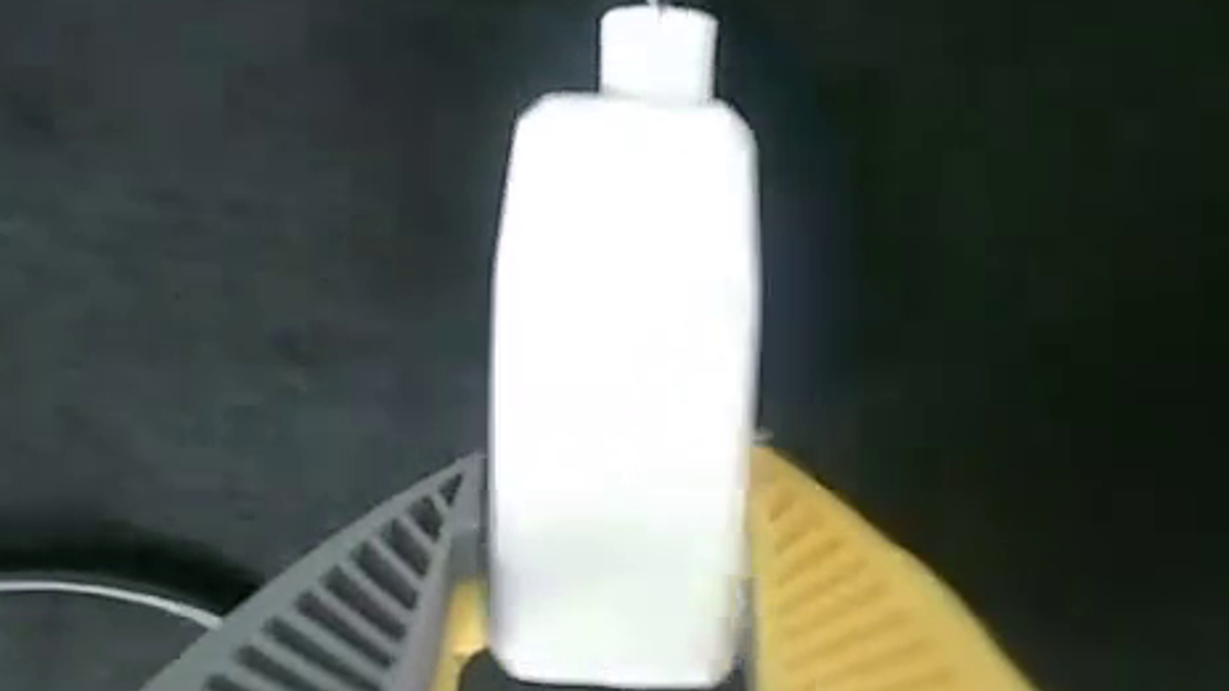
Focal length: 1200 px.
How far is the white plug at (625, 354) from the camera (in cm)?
11.2
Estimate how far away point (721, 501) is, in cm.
11.1
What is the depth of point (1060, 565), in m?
0.14
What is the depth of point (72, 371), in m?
0.13
